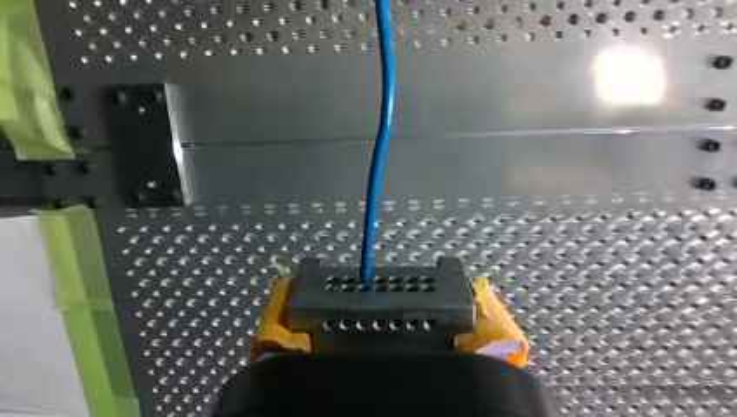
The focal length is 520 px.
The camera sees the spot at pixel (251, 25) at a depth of 39.4 centimeters.
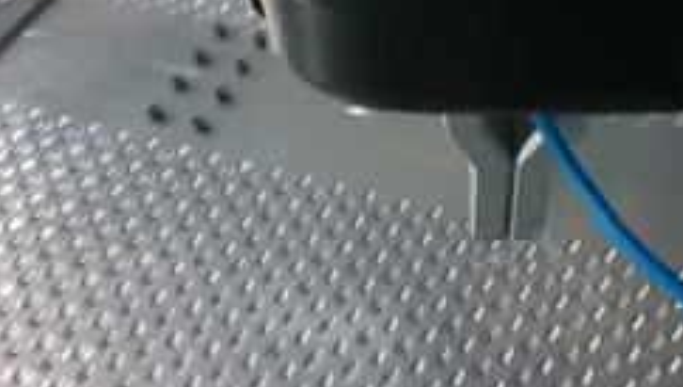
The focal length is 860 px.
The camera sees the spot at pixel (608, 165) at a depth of 50.5 centimeters.
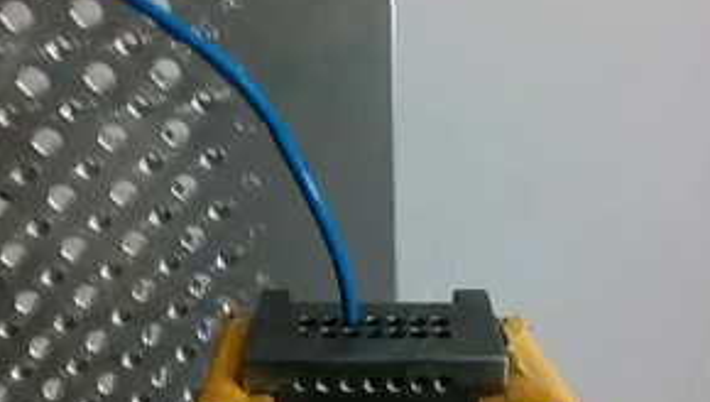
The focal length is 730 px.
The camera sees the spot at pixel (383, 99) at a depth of 24.7 centimeters.
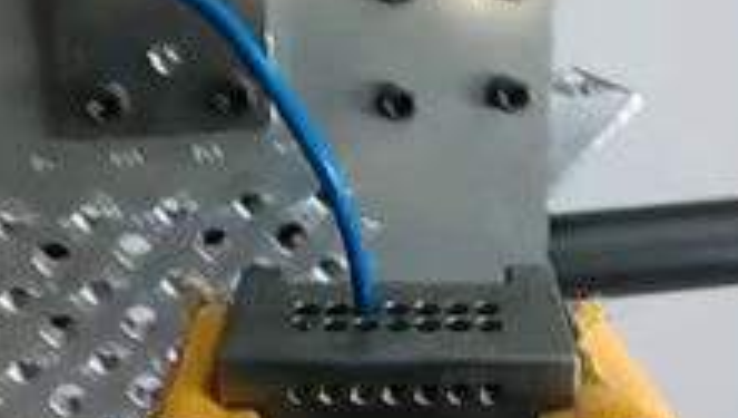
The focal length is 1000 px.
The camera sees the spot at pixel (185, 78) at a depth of 24.3 centimeters.
